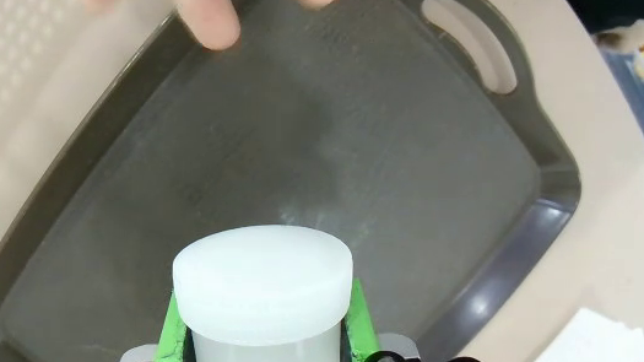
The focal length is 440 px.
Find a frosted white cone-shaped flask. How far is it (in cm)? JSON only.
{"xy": [263, 292], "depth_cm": 11.2}
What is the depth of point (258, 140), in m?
0.256
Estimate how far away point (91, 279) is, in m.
0.270
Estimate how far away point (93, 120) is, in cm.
24.0
